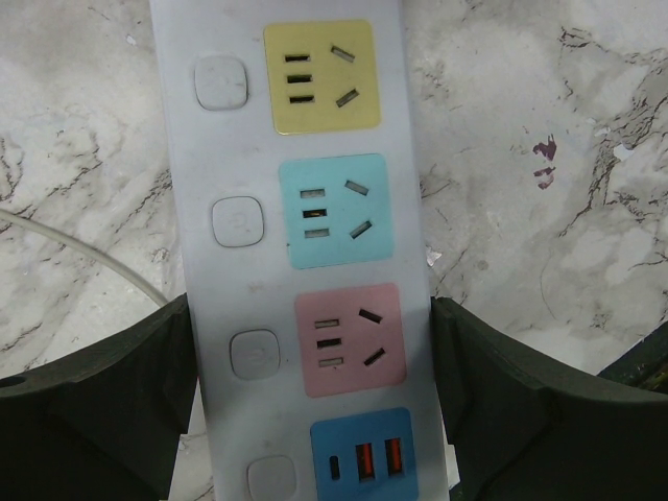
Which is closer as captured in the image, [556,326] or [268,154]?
[268,154]

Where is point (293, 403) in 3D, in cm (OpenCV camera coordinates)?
(-1.4, 4.6, 12.8)

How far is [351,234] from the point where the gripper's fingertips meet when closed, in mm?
34

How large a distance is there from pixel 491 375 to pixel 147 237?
0.129m

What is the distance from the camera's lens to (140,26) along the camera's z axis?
5.92 inches

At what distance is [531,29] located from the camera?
164mm

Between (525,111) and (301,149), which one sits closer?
(301,149)

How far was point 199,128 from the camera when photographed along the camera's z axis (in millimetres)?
124

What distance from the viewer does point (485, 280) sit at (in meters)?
0.169

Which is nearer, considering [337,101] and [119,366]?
[119,366]

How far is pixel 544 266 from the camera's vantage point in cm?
17.1

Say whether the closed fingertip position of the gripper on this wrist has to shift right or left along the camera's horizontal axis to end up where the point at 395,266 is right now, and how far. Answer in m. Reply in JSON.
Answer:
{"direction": "right", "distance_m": 0.025}

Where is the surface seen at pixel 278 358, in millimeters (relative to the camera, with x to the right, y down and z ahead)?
(-19, 32, 128)

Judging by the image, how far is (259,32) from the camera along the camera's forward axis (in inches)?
4.89

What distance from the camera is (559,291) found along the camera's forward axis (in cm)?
17.2

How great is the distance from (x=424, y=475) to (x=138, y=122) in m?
0.161

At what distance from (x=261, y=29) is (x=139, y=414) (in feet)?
0.371

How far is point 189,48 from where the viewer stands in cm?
12.3

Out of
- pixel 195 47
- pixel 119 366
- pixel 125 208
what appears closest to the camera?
pixel 119 366

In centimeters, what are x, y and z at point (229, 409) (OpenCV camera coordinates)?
(-3.4, 4.8, 12.6)

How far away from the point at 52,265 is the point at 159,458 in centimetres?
9.1

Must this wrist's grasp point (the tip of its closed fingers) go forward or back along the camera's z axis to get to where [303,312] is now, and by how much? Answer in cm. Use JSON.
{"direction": "back", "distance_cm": 2.1}

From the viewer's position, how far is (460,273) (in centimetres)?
16.7

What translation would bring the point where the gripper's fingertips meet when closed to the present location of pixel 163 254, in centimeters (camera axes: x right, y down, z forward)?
(-6.0, -1.9, 0.7)

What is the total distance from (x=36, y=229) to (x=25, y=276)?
18 mm

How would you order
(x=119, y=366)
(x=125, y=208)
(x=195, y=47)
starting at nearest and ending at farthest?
(x=119, y=366)
(x=195, y=47)
(x=125, y=208)

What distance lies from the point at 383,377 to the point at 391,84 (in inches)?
3.70
